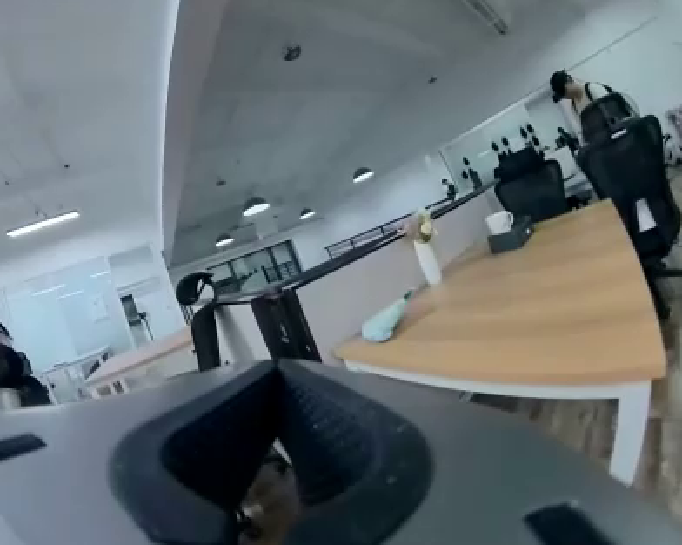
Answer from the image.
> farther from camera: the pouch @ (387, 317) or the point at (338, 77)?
the point at (338, 77)
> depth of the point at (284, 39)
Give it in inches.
93.7 in
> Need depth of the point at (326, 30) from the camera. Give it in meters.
2.510 m
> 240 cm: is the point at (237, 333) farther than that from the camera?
no
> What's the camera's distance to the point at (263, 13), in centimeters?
186.8 cm
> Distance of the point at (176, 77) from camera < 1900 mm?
yes
